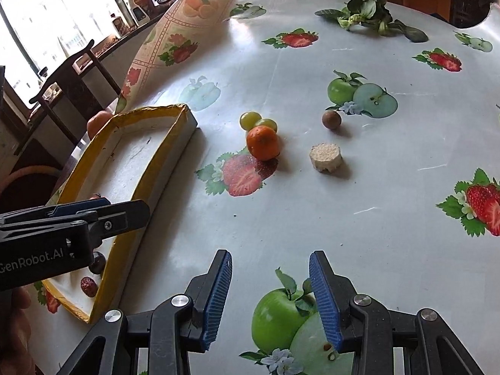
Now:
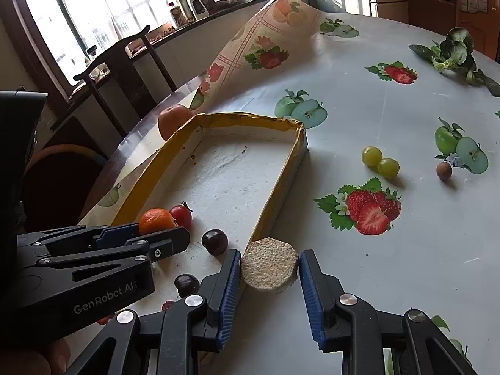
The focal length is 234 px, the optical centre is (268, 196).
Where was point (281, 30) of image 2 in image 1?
[193, 24]
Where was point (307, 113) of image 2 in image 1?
[204, 95]
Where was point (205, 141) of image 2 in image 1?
[123, 139]
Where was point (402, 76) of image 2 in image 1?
[300, 40]
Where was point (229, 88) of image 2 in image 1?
[146, 88]
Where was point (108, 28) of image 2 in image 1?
[57, 48]
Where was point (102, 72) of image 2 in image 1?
[55, 92]
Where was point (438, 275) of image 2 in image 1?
[316, 230]
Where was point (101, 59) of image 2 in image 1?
[52, 79]
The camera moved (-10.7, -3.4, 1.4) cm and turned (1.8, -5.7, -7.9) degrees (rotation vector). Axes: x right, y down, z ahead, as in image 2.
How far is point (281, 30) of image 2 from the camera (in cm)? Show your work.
Match in image 1: (193, 24)
Lens distortion: too large to triangulate
Depth ~ 42.7 cm
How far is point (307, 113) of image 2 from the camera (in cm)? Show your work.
Match in image 1: (204, 95)
Lens distortion: too large to triangulate
Depth ~ 34.3 cm
